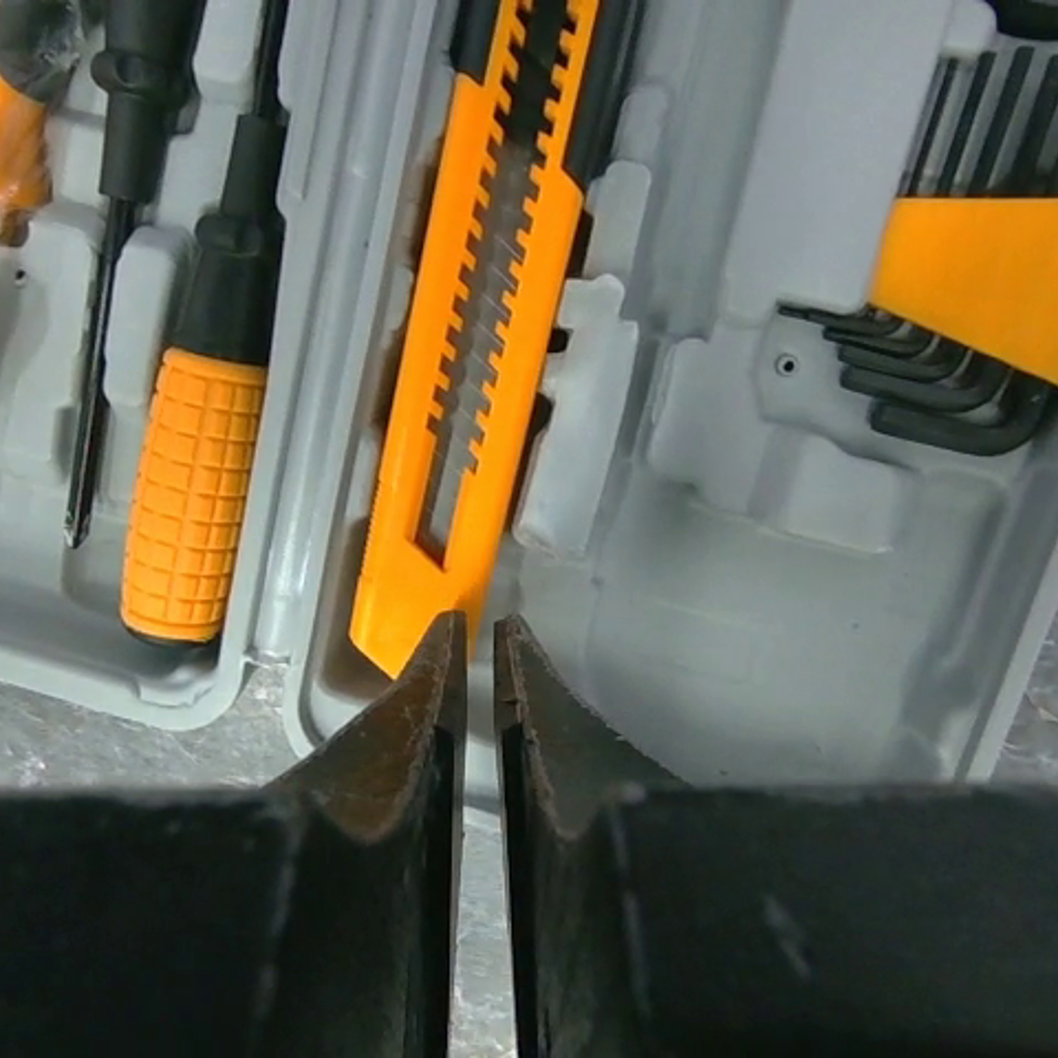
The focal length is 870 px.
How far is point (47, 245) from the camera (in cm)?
15.6
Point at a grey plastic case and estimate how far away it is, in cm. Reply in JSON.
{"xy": [785, 594], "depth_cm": 16.5}
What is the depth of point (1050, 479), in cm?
13.7
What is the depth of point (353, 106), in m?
0.140
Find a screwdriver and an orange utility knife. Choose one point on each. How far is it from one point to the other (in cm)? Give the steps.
Screwdriver: pixel (201, 435), depth ≈ 15.3 cm
Orange utility knife: pixel (541, 65), depth ≈ 13.8 cm
Difference across the image ≈ 8.3 cm
Depth difference = 15.3 − 13.8 = 1.5 cm
Straight-line distance = √(difference across the image² + depth difference²) = √(8.3² + 1.5²) = 8.4 cm
